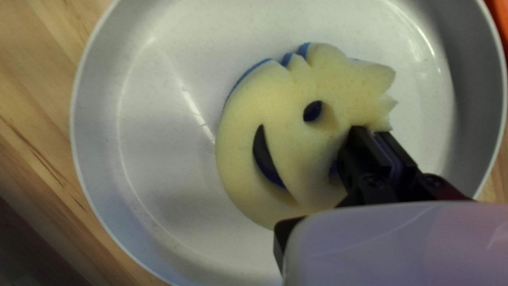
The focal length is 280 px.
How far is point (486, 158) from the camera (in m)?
0.175
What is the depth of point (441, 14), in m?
0.152
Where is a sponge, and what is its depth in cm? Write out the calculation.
Position in the image: (237, 153)
Opposite edges: (242, 212), (347, 57)
Size in pixels = √((347 - 242)² + (212 - 57)²) = 187 px
Physical size ≈ 10.3 cm
Distance from the camera = focal length · physical size / size in pixels = 280 · 10.3 / 187 = 15.4 cm
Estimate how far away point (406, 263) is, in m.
0.064
